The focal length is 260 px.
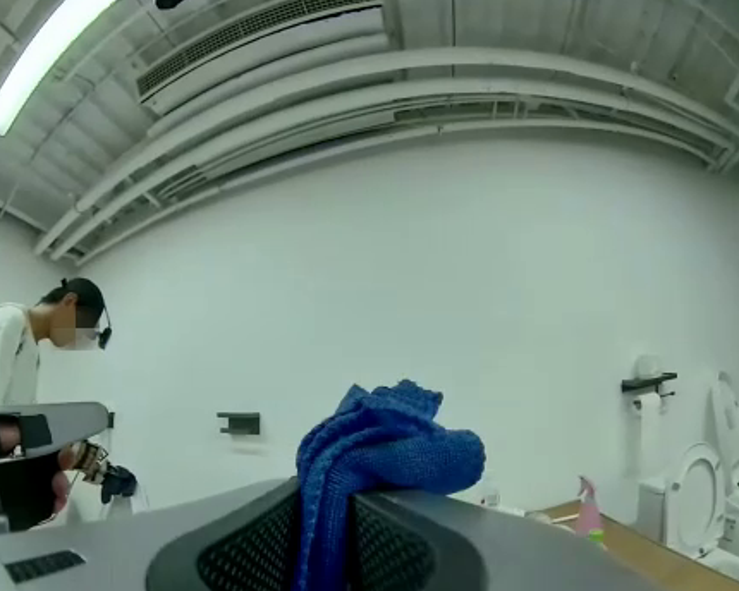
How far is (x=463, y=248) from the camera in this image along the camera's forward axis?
1.27 meters

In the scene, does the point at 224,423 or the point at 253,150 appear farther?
the point at 253,150

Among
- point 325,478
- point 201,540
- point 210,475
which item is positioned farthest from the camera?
point 210,475

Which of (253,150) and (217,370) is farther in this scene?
(253,150)

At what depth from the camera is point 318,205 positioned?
1.50 meters

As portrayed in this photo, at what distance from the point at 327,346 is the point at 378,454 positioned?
42.21 inches

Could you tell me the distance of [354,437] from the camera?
3.47 inches

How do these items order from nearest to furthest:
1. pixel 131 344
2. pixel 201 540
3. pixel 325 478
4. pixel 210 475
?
pixel 201 540
pixel 325 478
pixel 210 475
pixel 131 344

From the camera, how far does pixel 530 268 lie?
46.81 inches

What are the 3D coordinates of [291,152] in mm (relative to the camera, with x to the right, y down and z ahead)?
(-487, -986, 1636)

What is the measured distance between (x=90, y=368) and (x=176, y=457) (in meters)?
1.28

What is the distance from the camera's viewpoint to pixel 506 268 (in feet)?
3.93

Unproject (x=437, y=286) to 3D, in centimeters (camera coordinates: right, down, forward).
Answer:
(30.7, -4.6, 119.6)

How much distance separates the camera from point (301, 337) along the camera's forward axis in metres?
1.16

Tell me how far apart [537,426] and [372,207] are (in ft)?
4.27

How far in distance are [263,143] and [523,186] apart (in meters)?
1.57

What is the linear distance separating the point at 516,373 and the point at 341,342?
75.5 cm

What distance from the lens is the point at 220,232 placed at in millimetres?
1537

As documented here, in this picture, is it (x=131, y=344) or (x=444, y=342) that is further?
(x=131, y=344)

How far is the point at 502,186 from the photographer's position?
1.41m

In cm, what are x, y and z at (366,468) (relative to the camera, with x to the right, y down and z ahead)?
(0.1, 6.3, 8.3)

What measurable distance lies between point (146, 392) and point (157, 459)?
1.383ft

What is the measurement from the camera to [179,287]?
140.4 centimetres
